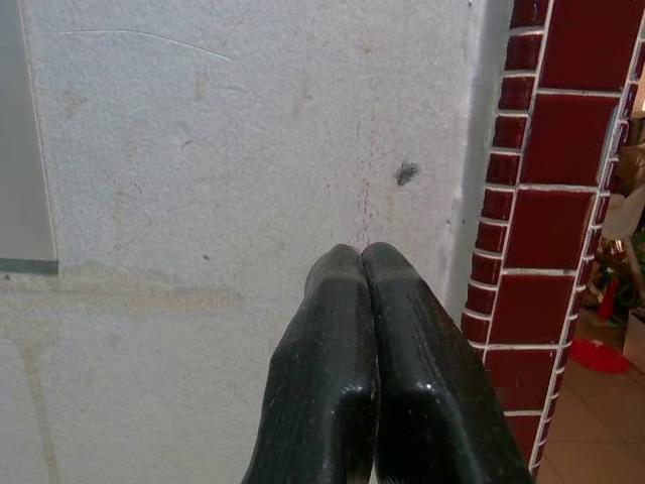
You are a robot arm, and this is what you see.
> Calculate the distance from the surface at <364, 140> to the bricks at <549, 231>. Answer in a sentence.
Measured in 3D, the distance from the surface at <364, 140> to the bricks at <549, 231> is 12.3 centimeters.
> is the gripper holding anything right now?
no, its black fingers are closed together with nothing visible between them.
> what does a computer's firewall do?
it monitors network traffic and blocks connections that aren't allowed by its rules.
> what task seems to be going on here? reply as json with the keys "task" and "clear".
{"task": "pointing the closed gripper towards a wall, with no obvious object being handled", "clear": false}
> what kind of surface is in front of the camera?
it's a stained, pale wall with a few scuffs and marks on it.
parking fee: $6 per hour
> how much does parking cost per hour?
parking costs $6 per hour.
